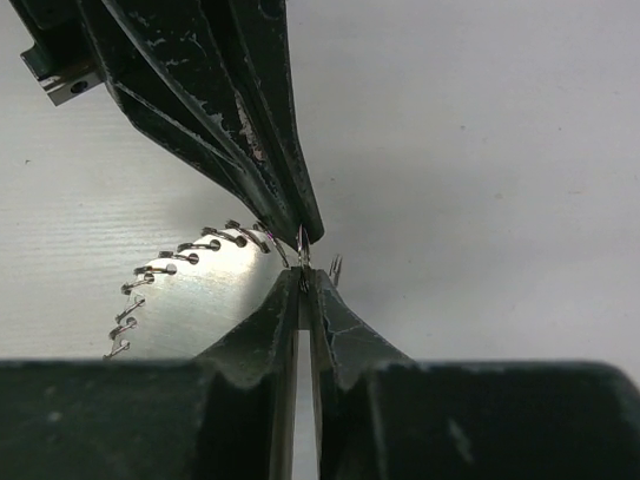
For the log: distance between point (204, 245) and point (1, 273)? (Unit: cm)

roughly 12.4 cm

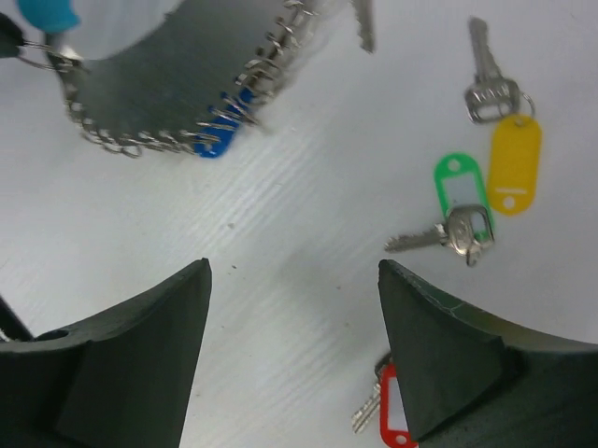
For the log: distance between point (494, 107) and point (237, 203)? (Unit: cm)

roughly 14.1 cm

